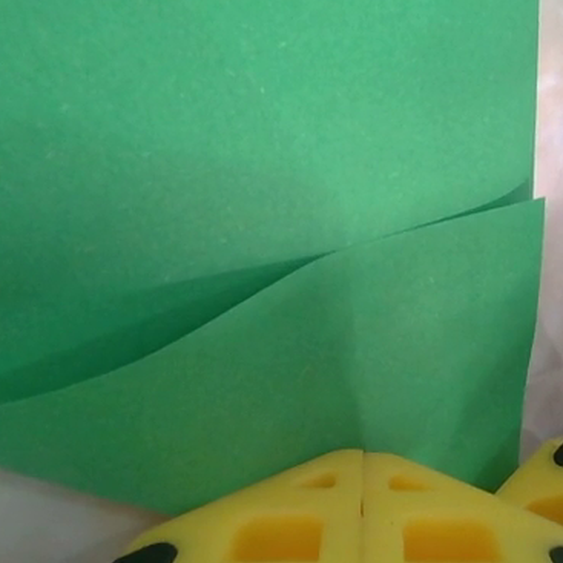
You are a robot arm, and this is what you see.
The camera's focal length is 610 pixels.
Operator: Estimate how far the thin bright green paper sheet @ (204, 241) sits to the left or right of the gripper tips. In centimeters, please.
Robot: 1.9 cm left
